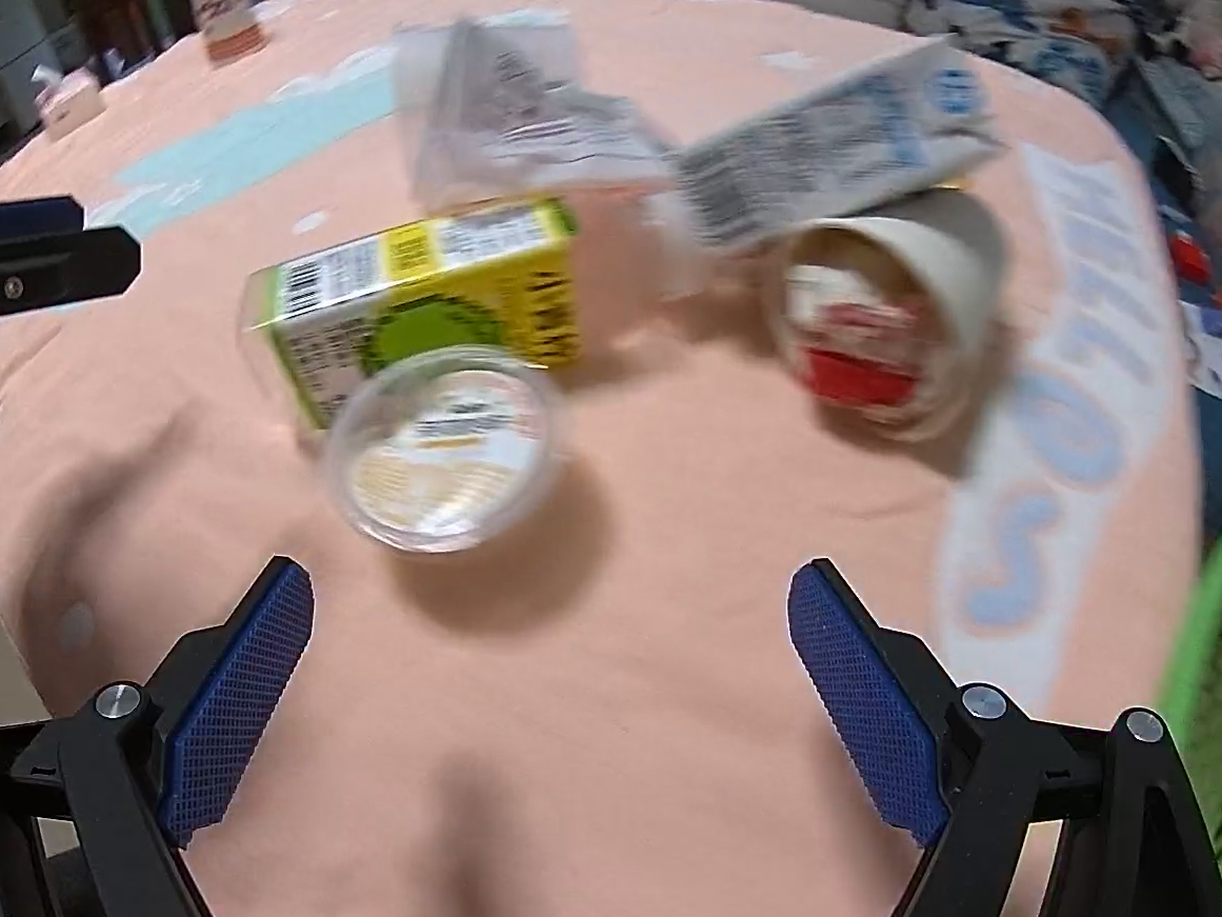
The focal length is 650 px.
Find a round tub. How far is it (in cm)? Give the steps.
Position in the image: (444, 439)
Edge pixels: (334, 489), (558, 412)
Apparent span = √((558 − 334)² + (489 − 412)²) = 237 px
True span ≈ 6.5 cm
Depth = focal length × true span / apparent span = 650 × 6.5 / 237 = 17.8 cm
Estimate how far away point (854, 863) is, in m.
0.11
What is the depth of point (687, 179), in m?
0.20
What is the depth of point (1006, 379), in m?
0.20
